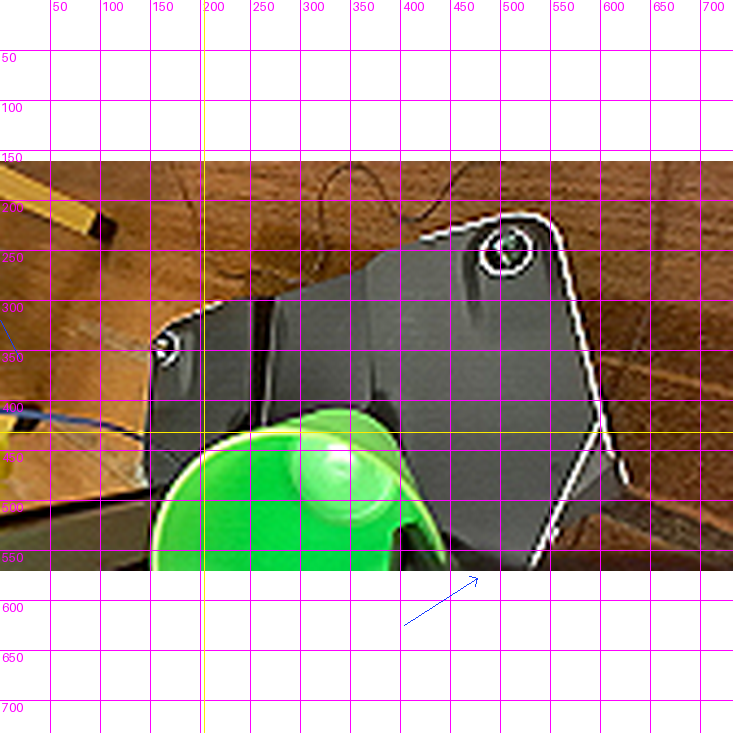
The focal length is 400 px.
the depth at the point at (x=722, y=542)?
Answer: Looks like 54.4 centimeters.
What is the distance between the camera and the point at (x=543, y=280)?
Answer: 40.9 centimeters.
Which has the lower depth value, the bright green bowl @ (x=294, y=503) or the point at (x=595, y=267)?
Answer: The bright green bowl @ (x=294, y=503), it seems.
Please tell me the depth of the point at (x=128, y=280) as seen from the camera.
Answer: I'd estimate 113.7 centimeters.
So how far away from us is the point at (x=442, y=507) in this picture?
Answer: 42.0 centimeters.
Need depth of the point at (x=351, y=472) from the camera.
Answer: 18.3 centimeters, roughly.
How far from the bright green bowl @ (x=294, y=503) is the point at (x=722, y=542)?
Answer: 66.7 centimeters
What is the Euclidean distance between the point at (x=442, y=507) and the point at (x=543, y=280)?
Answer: My estimate is 26.1 centimeters.
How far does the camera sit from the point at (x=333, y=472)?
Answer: I'd say 18.3 centimeters.
